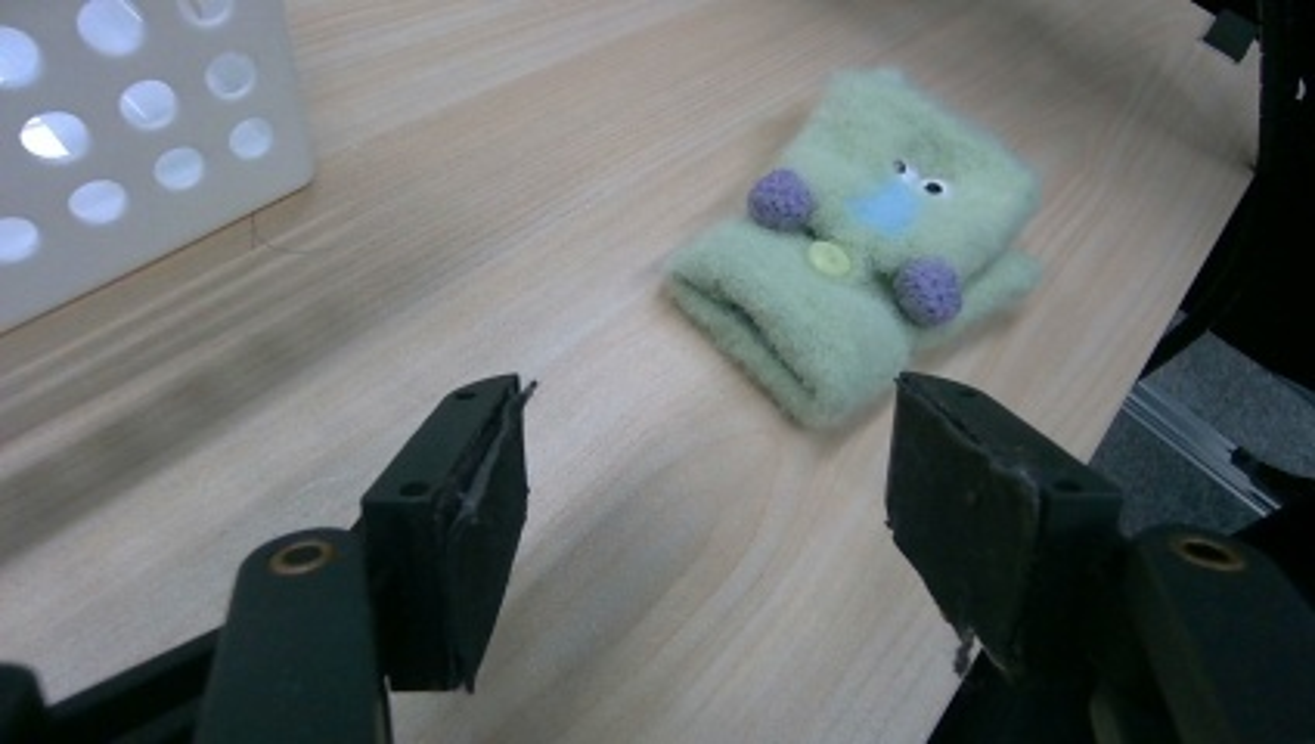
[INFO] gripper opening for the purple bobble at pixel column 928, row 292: 15 millimetres
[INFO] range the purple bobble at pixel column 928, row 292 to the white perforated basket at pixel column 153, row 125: 163 millimetres
